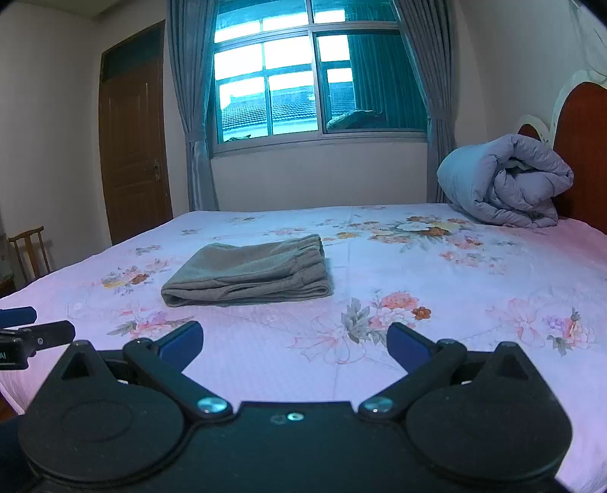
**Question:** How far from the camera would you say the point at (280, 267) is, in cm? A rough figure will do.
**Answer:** Approx. 49 centimetres

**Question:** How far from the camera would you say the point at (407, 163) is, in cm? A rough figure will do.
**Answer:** Approx. 176 centimetres

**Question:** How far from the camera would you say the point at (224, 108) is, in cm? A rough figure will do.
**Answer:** Approx. 197 centimetres

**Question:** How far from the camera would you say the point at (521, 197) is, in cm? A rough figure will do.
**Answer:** Approx. 79 centimetres

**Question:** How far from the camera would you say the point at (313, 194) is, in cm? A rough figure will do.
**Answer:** Approx. 191 centimetres

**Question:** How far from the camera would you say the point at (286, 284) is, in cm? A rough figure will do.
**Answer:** Approx. 48 centimetres

